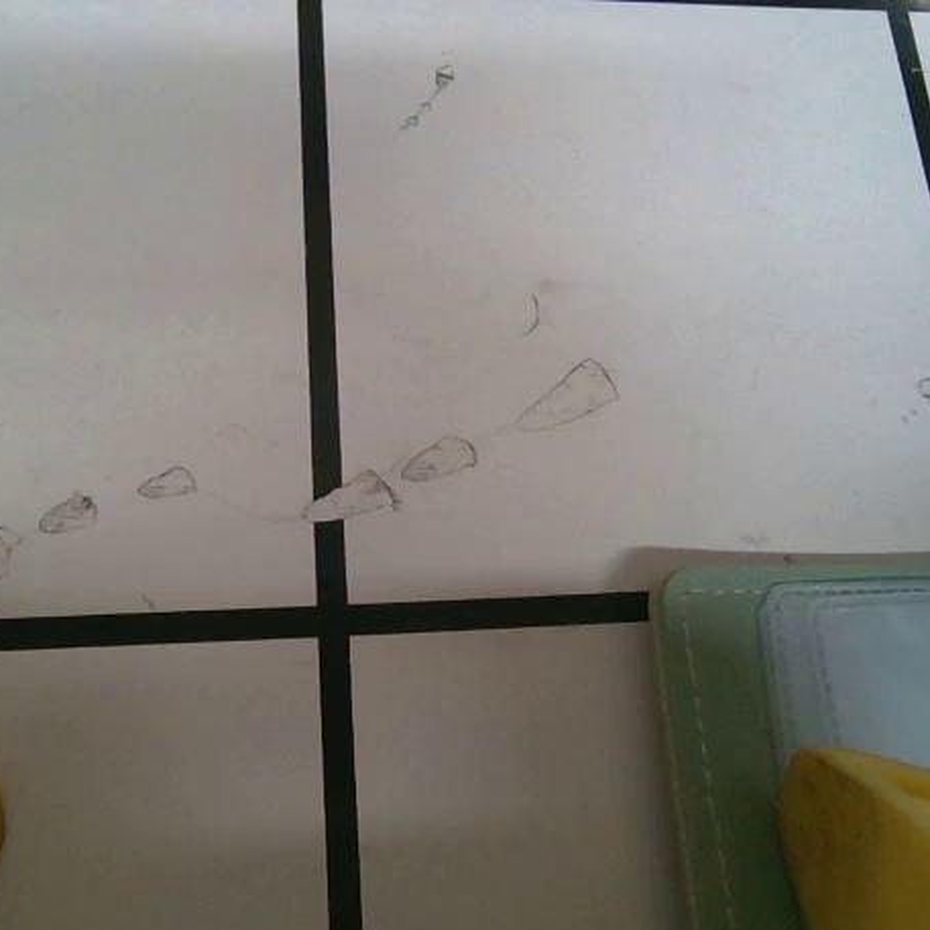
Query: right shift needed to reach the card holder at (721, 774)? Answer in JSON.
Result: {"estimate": true}
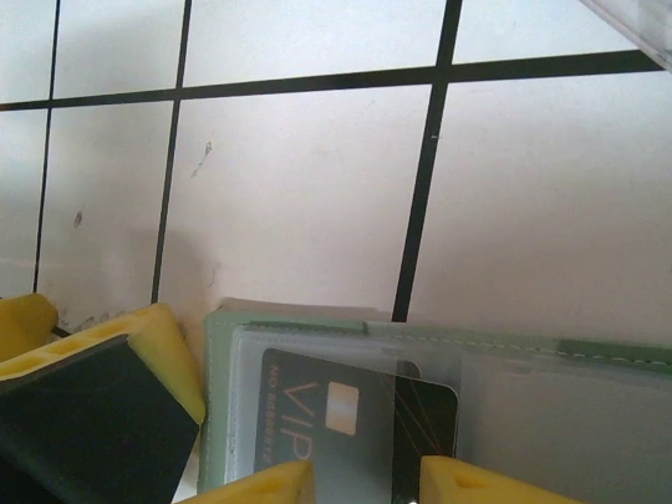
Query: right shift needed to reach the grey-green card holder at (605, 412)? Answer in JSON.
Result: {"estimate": true}
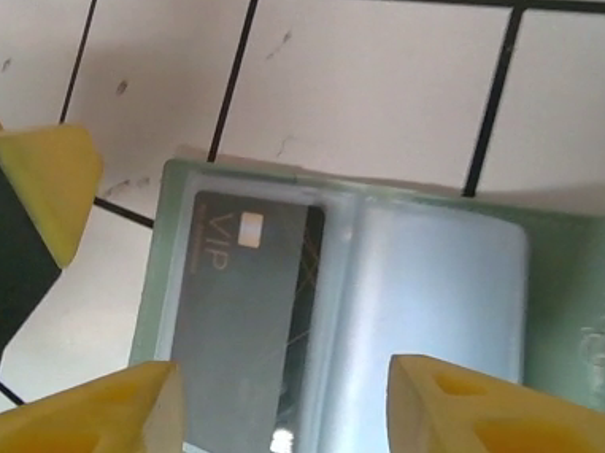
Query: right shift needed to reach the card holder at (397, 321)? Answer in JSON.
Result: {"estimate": true}
